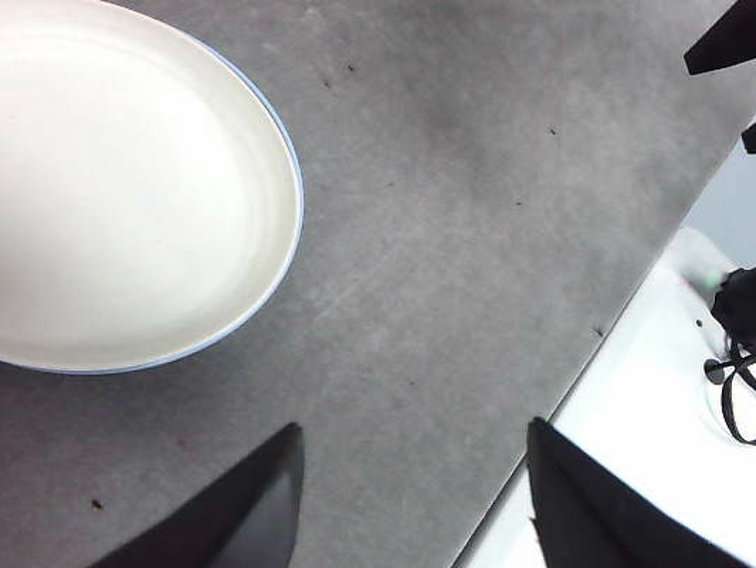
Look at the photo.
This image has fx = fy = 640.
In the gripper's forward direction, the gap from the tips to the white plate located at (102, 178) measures 8.5 in.
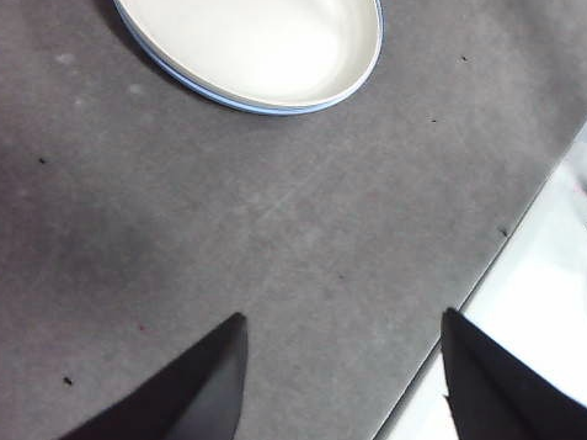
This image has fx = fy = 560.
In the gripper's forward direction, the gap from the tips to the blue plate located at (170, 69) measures 10.1 in.
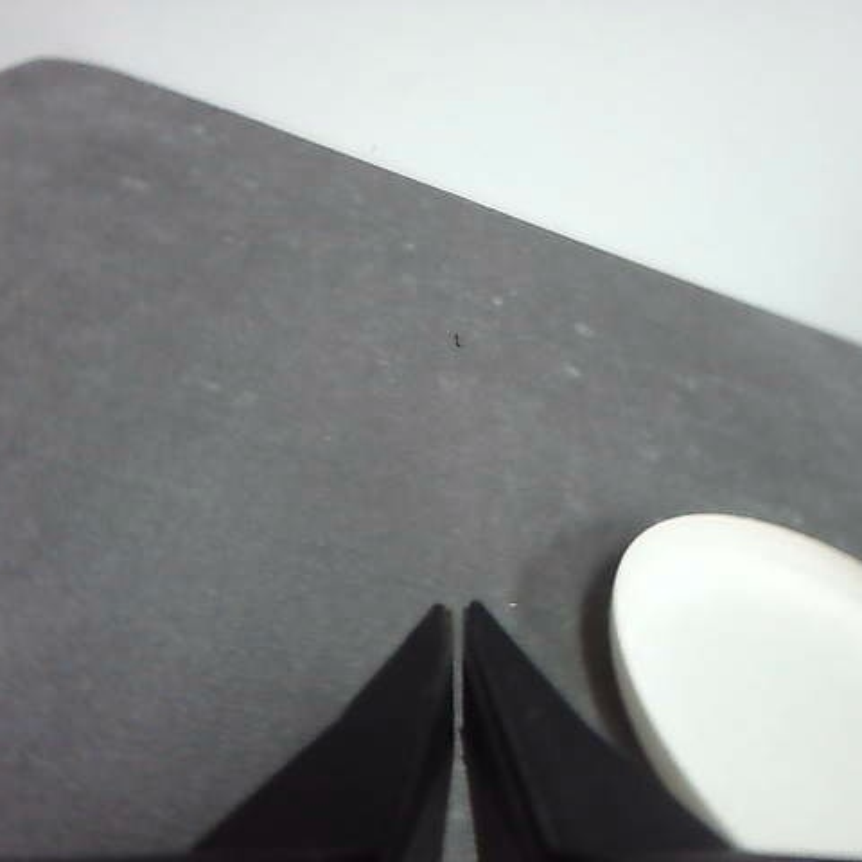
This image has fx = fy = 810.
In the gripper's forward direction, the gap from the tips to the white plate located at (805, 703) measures 6.2 in.
